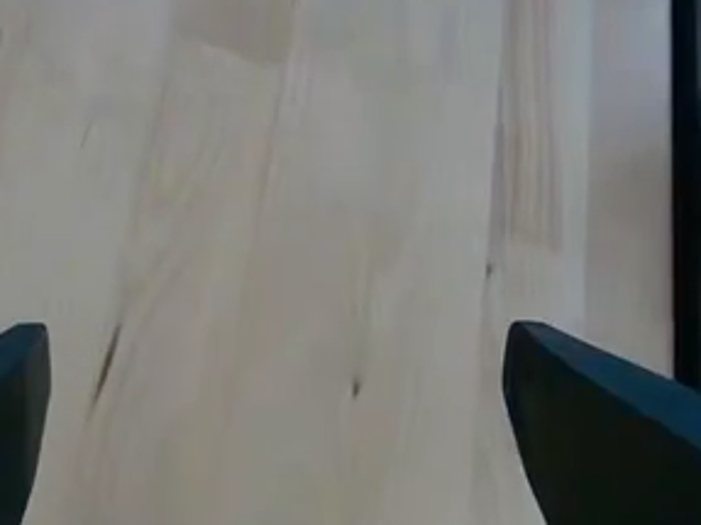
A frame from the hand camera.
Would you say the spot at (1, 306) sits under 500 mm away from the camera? yes
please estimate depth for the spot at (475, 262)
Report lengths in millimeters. ~321 mm
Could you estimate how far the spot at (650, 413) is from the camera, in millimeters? ~84 mm
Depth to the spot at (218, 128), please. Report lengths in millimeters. ~281 mm
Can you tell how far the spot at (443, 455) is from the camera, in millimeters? ~298 mm
